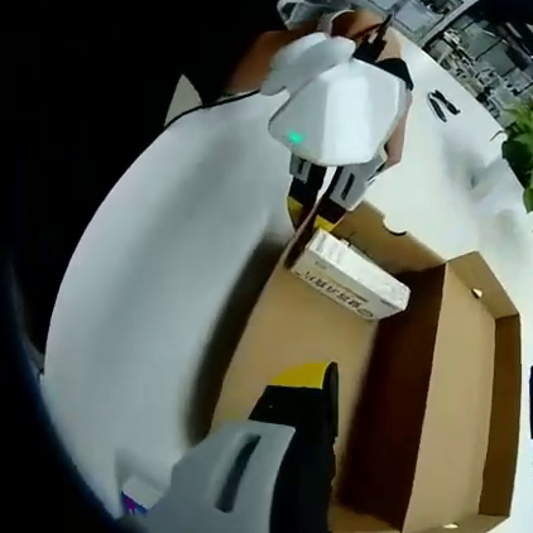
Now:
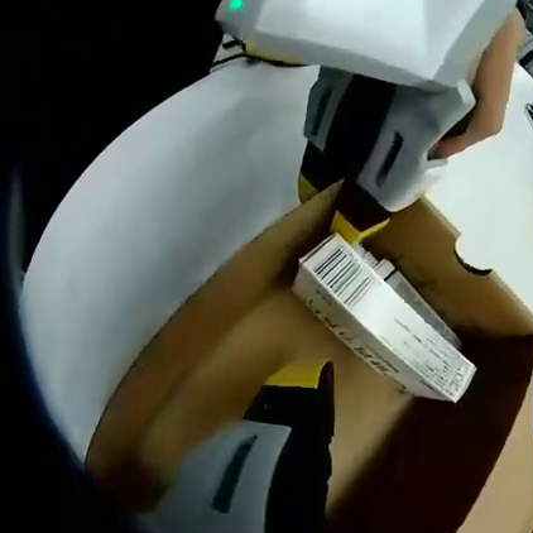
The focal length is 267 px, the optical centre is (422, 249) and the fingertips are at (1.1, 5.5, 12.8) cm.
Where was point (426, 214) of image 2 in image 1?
[364, 206]
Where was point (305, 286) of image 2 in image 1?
[307, 262]
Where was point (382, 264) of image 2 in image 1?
[342, 240]
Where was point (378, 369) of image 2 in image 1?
[353, 307]
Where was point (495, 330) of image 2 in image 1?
[416, 266]
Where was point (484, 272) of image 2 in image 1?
[402, 233]
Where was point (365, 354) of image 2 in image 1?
[345, 297]
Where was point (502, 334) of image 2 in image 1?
[421, 267]
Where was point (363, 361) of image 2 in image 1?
[342, 304]
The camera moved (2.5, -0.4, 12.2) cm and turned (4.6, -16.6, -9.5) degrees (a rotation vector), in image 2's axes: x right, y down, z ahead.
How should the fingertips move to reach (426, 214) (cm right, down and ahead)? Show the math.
Match in image 1: (364, 206)
Lens distortion: too large to triangulate
Depth ≈ 15.2 cm
Right of the camera = (x − centre x) × depth ÷ focal length = (426 − 422) × 15.2 ÷ 267 = 0.2 cm
Down from the camera = (y − centre y) × depth ÷ focal length = (214 − 249) × 15.2 ÷ 267 = -2.0 cm
Offset = (right, down, depth) − fingertips = (0.2, -2.0, 15.2) − (1.1, 5.5, 12.8) = (-0.9, -7.5, 2.4) cm
Is that point where the fingertips would close? no
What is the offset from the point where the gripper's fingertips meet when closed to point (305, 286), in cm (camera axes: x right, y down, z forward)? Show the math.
Match in image 1: (307, 262)
Lens distortion: small
Corrected for the turn = (307, 262) rotated by (-4.6, 16.6, 9.5) degrees = (388, 270)
Parallax in x = 388 − 305 = 83 px
Pixels from centre = 388 − 422 = -34 px
Depth = (focal length × move right − pixels from centre × move ahead) ÷ parallax = (267 × 2.5 − (-34) × 12.2) ÷ 83 = (667.5 − (-414.8)) ÷ 83 = 1082.3 ÷ 83 = 13.0 cm
Right of the camera ≈ -6.2 cm
Down from the camera ≈ 1.9 cm
Offset = (right, down, depth) − fingertips = (-6.2, 1.9, 13.0) − (1.1, 5.5, 12.8) = (-7.3, -3.6, 0.2) cm
Is that point where the fingertips would close? no
